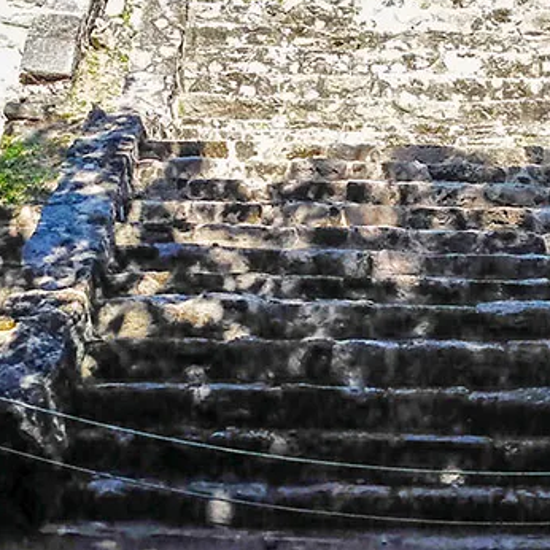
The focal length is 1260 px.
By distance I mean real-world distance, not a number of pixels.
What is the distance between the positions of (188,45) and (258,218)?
7.36 ft

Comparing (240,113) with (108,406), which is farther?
(240,113)

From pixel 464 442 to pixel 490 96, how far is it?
3.39 m

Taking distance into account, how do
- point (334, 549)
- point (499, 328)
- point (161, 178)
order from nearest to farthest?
1. point (334, 549)
2. point (499, 328)
3. point (161, 178)

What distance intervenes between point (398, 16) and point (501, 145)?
5.18 feet

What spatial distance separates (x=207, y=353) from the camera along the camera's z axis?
5.20 meters

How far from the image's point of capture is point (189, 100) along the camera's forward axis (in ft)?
24.9

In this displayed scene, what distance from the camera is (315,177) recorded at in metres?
6.45

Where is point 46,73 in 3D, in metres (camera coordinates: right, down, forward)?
(-1.34, -1.19, 7.42)

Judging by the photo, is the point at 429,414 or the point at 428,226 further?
the point at 428,226

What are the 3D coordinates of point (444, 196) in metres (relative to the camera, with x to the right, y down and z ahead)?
(0.85, -0.39, 6.26)

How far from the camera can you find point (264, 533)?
456 centimetres

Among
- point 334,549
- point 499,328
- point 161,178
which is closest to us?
point 334,549

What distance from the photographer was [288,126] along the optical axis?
24.3 ft

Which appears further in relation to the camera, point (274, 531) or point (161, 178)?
point (161, 178)

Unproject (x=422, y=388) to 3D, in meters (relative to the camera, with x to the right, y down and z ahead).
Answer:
(0.59, 0.45, 5.05)

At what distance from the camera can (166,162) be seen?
6.61 m

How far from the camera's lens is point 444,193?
20.6 ft

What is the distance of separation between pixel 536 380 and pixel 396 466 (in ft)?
2.34

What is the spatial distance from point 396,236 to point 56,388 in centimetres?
182

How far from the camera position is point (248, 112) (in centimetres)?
754

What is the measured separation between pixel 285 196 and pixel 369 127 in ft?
4.12

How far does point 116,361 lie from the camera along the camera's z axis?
5259 millimetres
